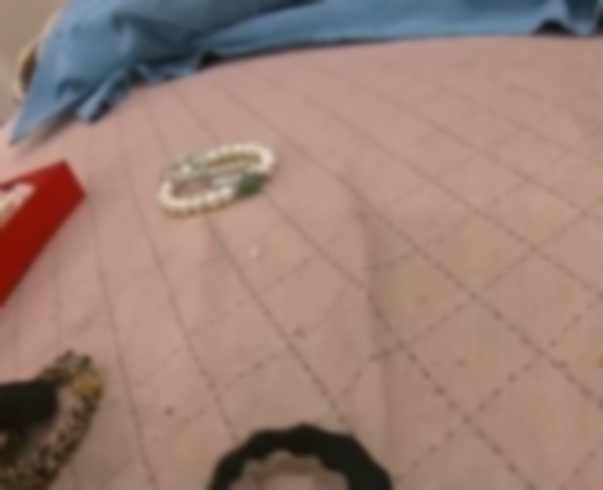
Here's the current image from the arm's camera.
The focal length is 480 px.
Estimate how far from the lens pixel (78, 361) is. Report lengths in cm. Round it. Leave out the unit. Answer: 20
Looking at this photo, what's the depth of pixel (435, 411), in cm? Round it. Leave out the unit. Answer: 13
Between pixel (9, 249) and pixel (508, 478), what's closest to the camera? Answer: pixel (508, 478)
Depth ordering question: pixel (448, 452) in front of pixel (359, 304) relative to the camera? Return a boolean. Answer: true
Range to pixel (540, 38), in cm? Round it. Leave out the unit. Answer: 34
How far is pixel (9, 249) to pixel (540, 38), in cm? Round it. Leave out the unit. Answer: 43
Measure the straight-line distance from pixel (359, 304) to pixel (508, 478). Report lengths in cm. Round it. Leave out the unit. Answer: 8
